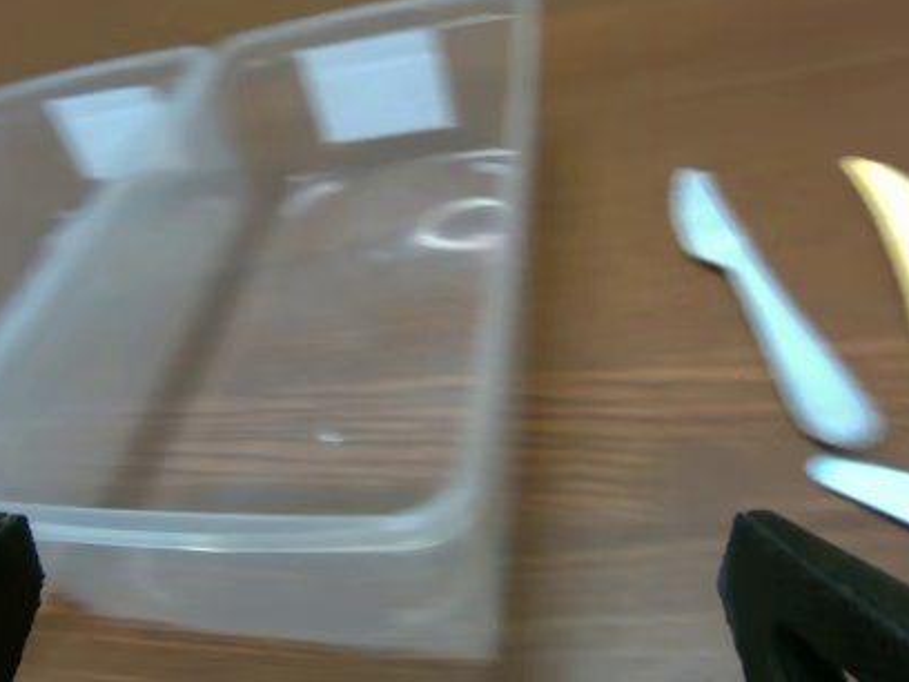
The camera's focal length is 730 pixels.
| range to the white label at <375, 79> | 428 mm |
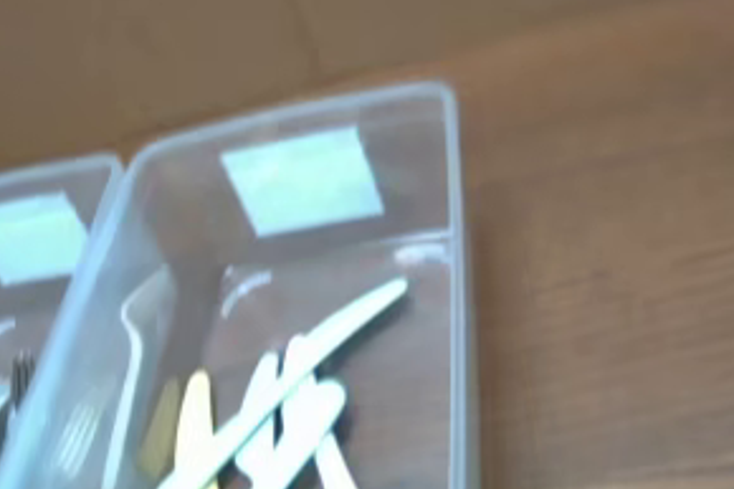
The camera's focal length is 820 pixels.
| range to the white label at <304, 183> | 474 mm |
